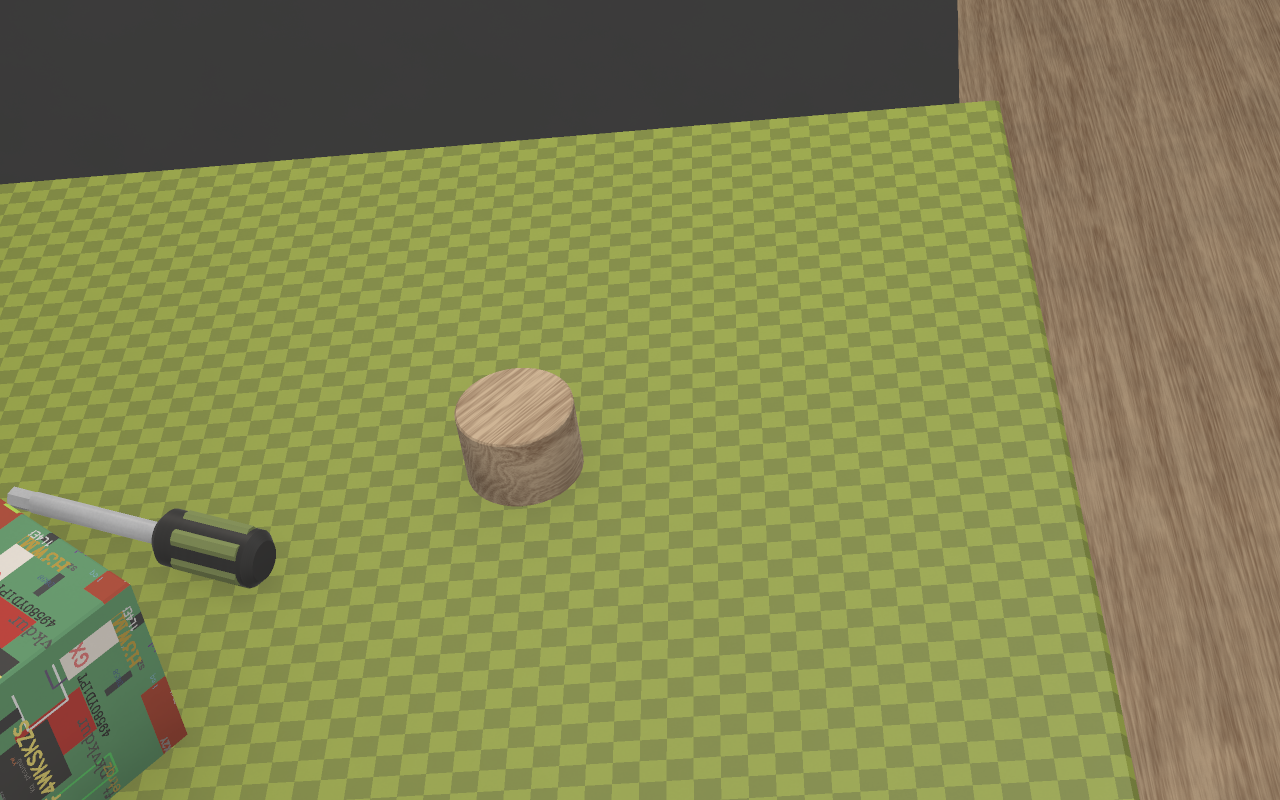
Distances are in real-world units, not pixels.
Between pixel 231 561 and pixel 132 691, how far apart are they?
0.073 m

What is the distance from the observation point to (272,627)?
70.4cm

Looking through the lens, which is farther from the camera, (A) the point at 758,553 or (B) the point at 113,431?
(B) the point at 113,431

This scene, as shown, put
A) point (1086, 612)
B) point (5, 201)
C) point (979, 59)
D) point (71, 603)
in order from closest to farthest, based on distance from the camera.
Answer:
point (71, 603), point (1086, 612), point (5, 201), point (979, 59)

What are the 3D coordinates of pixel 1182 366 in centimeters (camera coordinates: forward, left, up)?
(200.4, -50.9, 3.1)

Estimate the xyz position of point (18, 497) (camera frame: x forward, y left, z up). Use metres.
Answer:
(0.747, 0.217, -0.034)

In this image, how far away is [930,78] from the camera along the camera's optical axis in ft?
4.084

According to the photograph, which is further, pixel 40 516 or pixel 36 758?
pixel 40 516

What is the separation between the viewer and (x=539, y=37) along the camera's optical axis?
123.1cm

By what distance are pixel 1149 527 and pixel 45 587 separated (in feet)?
4.492

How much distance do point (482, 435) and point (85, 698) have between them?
0.162 m

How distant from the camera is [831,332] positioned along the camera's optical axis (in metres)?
0.787

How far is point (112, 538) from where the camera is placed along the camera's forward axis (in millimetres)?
746

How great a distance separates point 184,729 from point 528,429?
0.150 meters

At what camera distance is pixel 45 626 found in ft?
2.024

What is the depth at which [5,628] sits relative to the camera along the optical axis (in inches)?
24.34

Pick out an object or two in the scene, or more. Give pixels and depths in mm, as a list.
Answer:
- screwdriver (172, 537): 714 mm

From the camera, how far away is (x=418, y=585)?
0.711m
